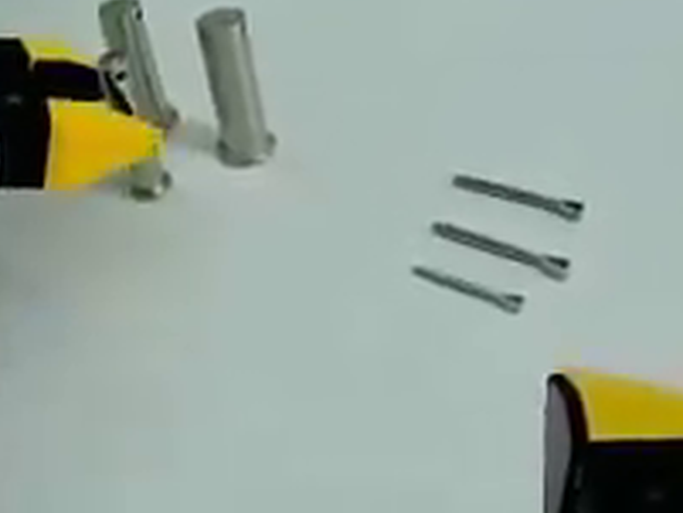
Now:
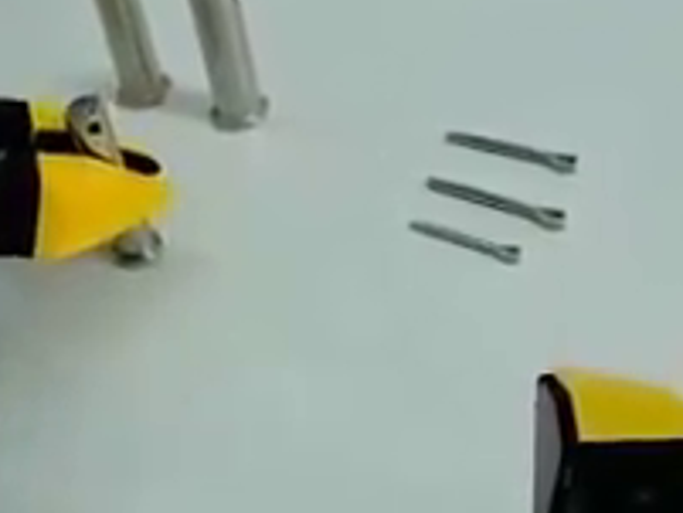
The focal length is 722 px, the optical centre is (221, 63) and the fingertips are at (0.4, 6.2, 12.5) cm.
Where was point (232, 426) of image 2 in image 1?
[231, 461]
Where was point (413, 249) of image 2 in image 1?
[417, 294]
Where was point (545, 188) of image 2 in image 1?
[551, 235]
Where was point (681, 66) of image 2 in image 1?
out of view
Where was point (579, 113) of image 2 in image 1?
[587, 150]
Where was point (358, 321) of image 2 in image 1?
[360, 363]
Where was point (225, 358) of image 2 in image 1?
[226, 393]
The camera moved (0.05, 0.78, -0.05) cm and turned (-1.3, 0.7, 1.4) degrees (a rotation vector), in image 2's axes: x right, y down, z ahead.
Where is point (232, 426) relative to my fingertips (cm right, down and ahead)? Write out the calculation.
In image 1: (231, 461)
Lens distortion: too large to triangulate
Estimated depth ≈ 18.2 cm
Right of the camera ≈ 0.3 cm
Down from the camera ≈ 10.1 cm
From the fingertips = (right, down, depth) − fingertips = (0.3, 10.1, 18.2) − (0.4, 6.2, 12.5) = (-0.1, 3.9, 5.7) cm
Between the fingers? no
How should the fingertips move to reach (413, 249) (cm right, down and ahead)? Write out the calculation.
In image 1: (417, 294)
Lens distortion: too large to triangulate
Estimated depth ≈ 22.7 cm
Right of the camera ≈ 6.3 cm
Down from the camera ≈ 6.1 cm
From the fingertips = (right, down, depth) − fingertips = (6.3, 6.1, 22.7) − (0.4, 6.2, 12.5) = (5.9, -0.1, 10.2) cm
Between the fingers? no
